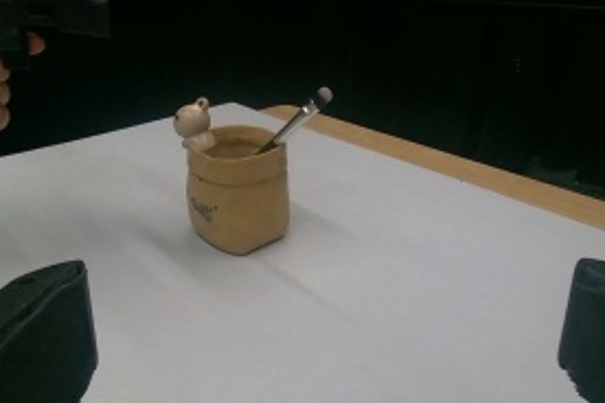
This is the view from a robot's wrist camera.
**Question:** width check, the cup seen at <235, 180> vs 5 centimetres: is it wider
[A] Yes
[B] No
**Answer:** [A]

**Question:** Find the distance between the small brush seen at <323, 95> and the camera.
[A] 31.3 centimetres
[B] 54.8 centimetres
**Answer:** [A]

